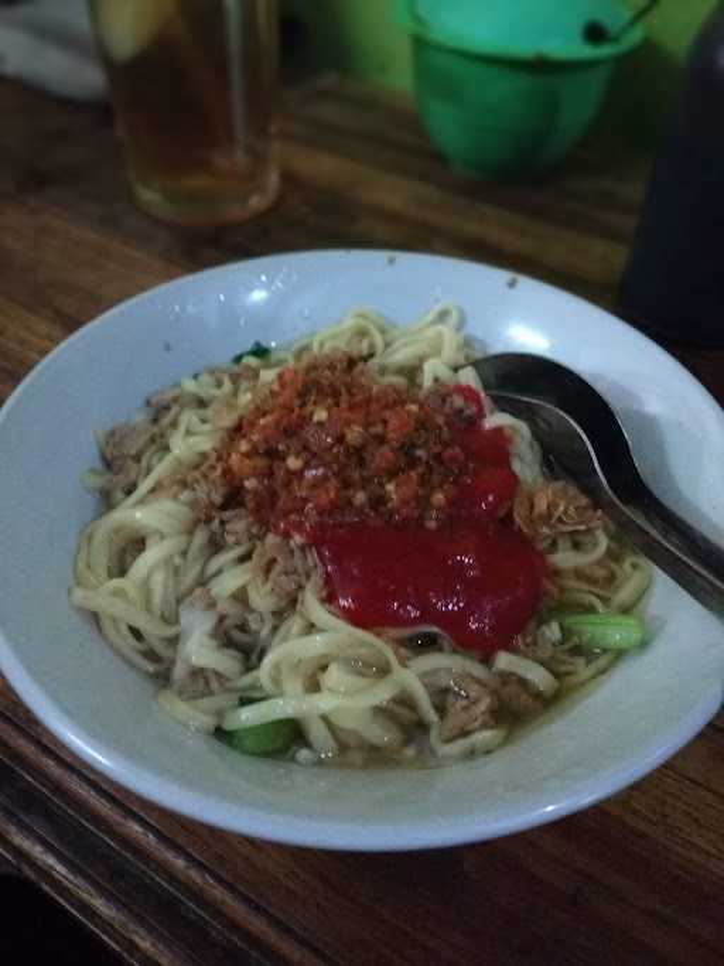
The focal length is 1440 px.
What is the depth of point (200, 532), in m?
0.410
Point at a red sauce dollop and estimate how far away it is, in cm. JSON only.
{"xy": [446, 556], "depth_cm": 37.6}
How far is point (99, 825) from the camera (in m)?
0.354
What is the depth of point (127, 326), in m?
0.439
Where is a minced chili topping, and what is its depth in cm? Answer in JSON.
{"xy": [364, 451], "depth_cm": 39.7}
